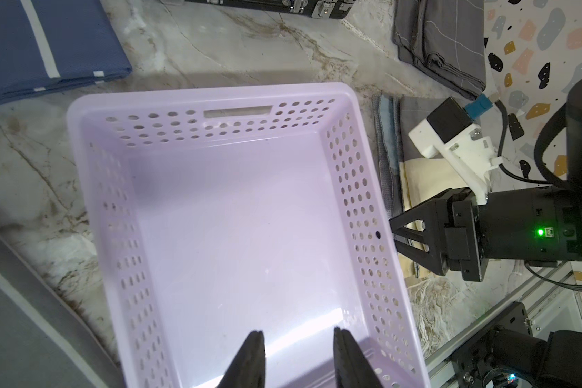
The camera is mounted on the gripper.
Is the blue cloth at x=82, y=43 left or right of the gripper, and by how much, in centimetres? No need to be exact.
left: 21
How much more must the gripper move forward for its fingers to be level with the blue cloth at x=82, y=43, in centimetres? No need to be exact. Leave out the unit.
21
